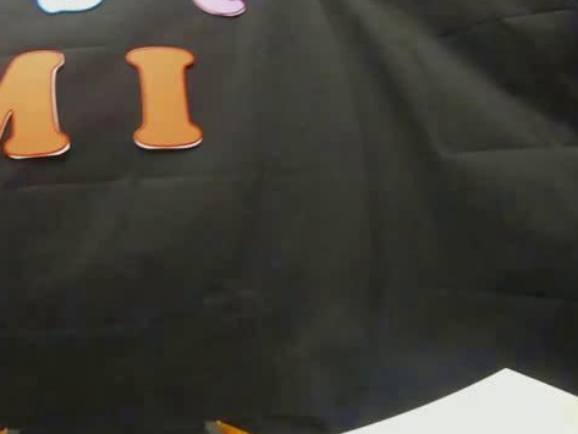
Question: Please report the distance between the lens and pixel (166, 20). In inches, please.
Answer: 40.7 inches

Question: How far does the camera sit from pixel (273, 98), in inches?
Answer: 44.8 inches

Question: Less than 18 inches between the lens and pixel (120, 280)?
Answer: no

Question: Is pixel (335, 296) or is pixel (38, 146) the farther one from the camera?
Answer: pixel (335, 296)

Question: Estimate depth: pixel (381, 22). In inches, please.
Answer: 49.2 inches

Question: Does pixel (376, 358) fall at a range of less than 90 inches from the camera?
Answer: yes

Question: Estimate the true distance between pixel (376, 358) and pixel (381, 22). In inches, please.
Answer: 50.4 inches

